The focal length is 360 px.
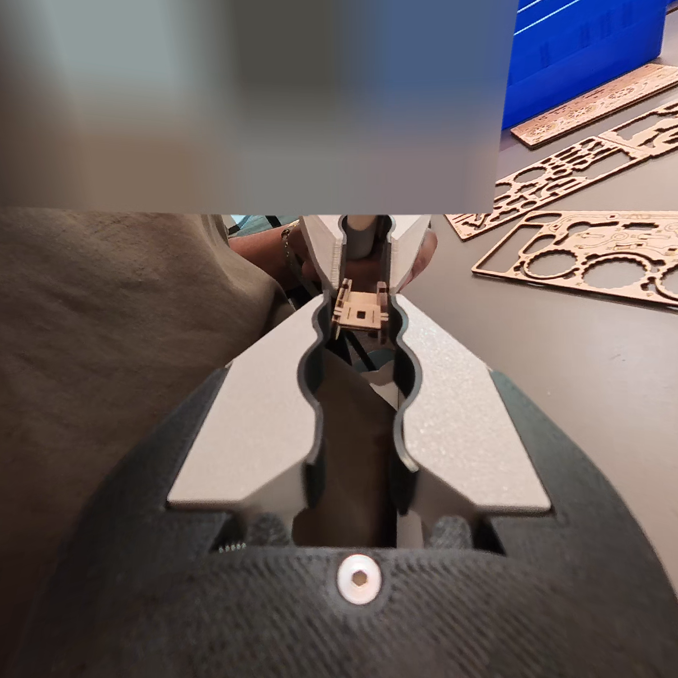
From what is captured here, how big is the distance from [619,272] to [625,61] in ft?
1.35

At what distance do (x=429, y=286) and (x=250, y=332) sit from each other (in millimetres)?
161

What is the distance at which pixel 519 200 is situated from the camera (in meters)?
0.34

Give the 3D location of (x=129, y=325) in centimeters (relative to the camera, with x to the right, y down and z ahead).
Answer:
(-9.2, -0.7, 16.8)

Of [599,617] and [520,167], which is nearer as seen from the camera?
[599,617]

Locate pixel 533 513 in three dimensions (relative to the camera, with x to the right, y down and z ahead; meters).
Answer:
(0.034, 0.030, 0.062)

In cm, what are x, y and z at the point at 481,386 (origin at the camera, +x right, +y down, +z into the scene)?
(3.5, 1.1, 8.7)

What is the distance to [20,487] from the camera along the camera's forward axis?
121 millimetres

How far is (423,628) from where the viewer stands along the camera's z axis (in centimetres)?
4.6

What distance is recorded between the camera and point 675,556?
0.12 m

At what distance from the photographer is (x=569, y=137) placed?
384 mm

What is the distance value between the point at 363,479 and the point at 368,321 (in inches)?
4.24

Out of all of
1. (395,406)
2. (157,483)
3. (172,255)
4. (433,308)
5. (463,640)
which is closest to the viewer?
(463,640)

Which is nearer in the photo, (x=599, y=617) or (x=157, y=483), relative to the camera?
(x=599, y=617)

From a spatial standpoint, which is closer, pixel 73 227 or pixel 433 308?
pixel 73 227

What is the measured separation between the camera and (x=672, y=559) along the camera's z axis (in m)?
0.12

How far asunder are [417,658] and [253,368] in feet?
0.22

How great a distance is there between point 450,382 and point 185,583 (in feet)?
0.21

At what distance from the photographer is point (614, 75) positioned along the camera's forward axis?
17.15 inches

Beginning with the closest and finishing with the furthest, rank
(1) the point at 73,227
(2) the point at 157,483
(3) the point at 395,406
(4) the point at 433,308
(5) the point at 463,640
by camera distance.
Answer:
(5) the point at 463,640, (2) the point at 157,483, (1) the point at 73,227, (3) the point at 395,406, (4) the point at 433,308

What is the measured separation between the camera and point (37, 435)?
0.422ft

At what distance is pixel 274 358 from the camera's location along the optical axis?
0.323ft
